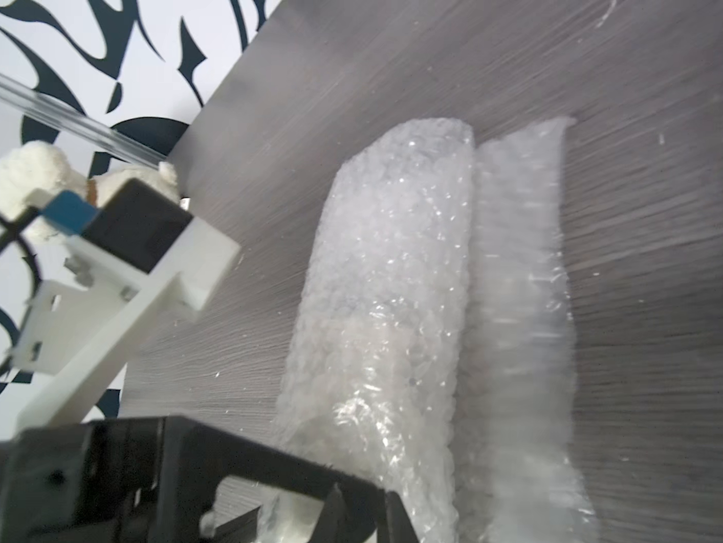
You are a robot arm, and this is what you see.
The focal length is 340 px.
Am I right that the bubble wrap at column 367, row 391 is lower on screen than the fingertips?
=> No.
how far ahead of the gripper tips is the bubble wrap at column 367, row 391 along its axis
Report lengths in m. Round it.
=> Estimated 0.05 m.
